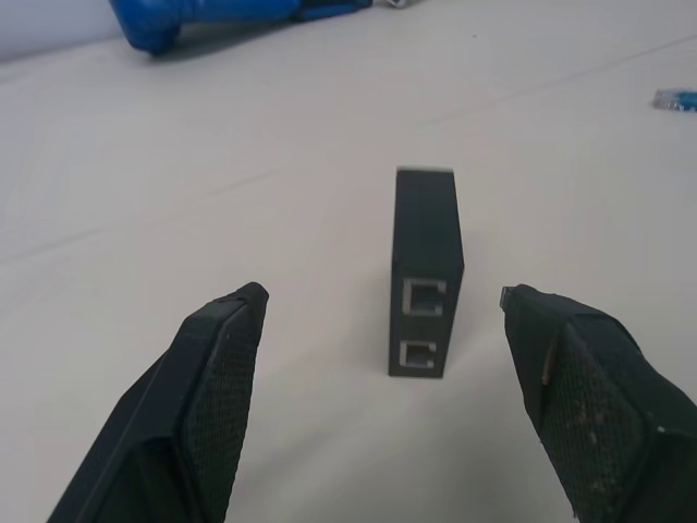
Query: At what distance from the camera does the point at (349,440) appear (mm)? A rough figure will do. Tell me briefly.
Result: Roughly 122mm from the viewpoint.
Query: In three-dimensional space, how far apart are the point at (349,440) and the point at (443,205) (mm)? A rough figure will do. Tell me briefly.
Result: They're about 73mm apart.
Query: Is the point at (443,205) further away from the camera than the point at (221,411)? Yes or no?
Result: yes
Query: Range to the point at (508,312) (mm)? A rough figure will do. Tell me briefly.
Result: Roughly 105mm from the viewpoint.
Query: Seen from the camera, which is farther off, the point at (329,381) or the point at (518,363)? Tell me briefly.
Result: The point at (329,381) is the farther one.
